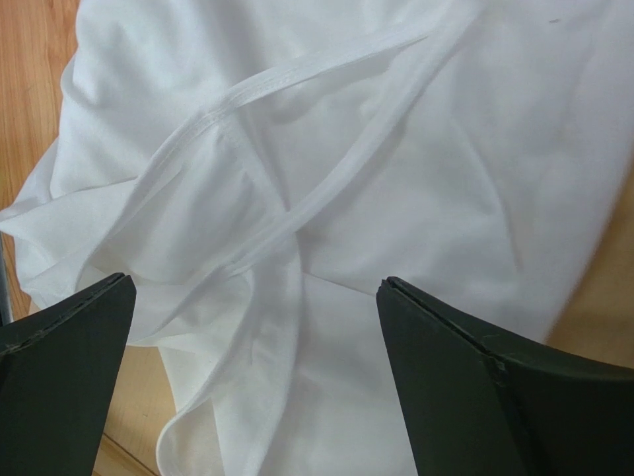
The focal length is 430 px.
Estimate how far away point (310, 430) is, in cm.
17.8
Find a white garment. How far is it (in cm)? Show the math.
Location: (310, 147)
Opposite edges: (15, 238), (598, 238)
Size in the image = 598 - 15 = 583 px
Physical size ~ 20.6 cm
Depth = focal length * physical size / size in the image = 430 * 20.6 / 583 = 15.2 cm
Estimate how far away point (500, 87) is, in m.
0.129
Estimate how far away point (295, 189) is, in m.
0.168
